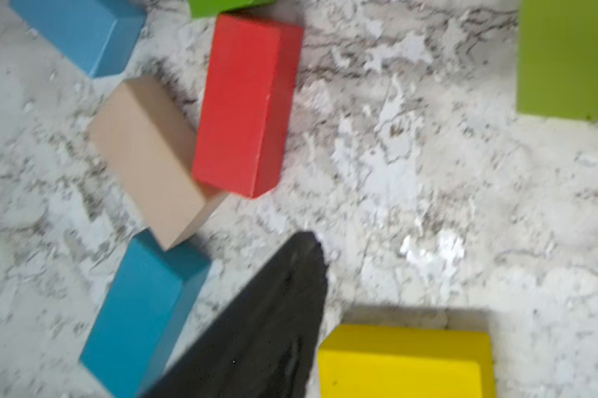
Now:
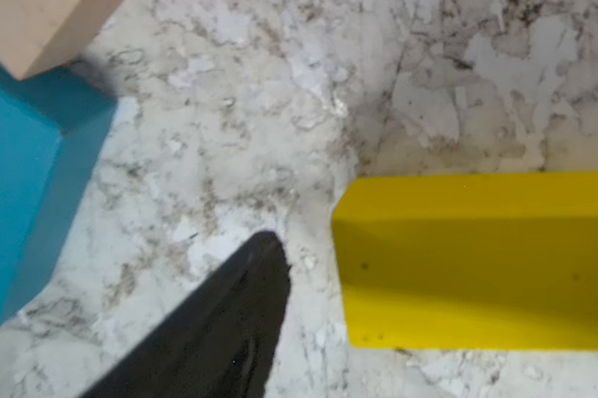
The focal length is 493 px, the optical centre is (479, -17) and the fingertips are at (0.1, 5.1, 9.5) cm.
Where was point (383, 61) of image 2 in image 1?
[356, 249]
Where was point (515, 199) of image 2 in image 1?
[420, 348]
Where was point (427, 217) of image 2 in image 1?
[368, 355]
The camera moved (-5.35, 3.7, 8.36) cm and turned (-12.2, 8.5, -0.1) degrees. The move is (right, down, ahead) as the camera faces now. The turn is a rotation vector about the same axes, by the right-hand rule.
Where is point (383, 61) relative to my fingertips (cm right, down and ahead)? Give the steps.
Match in image 1: (356, 249)
Lens distortion: small
Corrected for the turn = (356, 249) rotated by (12.2, -8.5, 0.1) degrees = (289, 134)
Disparity in x = 289 - 383 = -94 px
Pixels from centre = 289 - 479 = -190 px
Depth = (focal length * move right - pixels from centre * move ahead) / disparity = (493 * (-5.35) - (-190) * 8.36) / (-94) = (-2637.55 - (-1588.4)) / (-94) = -1049.15 / (-94) = 11.2 cm
Right of the camera = (x - centre x) * depth / focal length = (383 - 479) * 11.2 / 493 = -2.2 cm
Down from the camera = (y - centre y) * depth / focal length = (61 - (-17)) * 11.2 / 493 = 1.8 cm
From the fingertips = (right, down, depth) - fingertips = (-2.2, 1.8, 11.2) - (0.1, 5.1, 9.5) = (-2.3, -3.3, 1.7) cm
Is that point where the fingertips would close? no
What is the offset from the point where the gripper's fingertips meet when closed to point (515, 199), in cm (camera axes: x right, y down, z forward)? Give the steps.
Match in image 1: (420, 348)
Lens distortion: small
Corrected for the turn = (420, 348) rotated by (12.2, -8.5, 0.1) degrees = (355, 213)
Disparity in x = 355 - 515 = -160 px
Pixels from centre = 355 - 479 = -124 px
Depth = (focal length * move right - pixels from centre * move ahead) / disparity = (493 * (-5.35) - (-124) * 8.36) / (-160) = (-2637.55 - (-1036.64)) / (-160) = -1600.91 / (-160) = 10.0 cm
Right of the camera ~ 0.7 cm
Down from the camera ~ 4.1 cm
From the fingertips = (right, down, depth) - fingertips = (0.7, 4.1, 10.0) - (0.1, 5.1, 9.5) = (0.6, -1.0, 0.5) cm
Is that point where the fingertips would close? maybe
